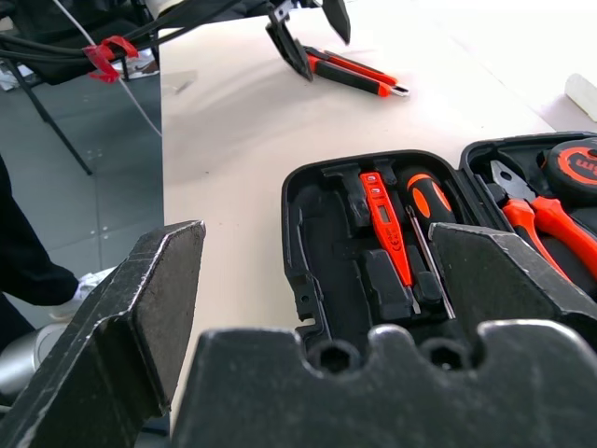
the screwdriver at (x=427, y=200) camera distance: 10.6 in
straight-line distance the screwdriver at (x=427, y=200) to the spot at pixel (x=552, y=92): 9.1 in
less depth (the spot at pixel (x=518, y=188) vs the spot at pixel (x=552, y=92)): the spot at pixel (x=518, y=188)
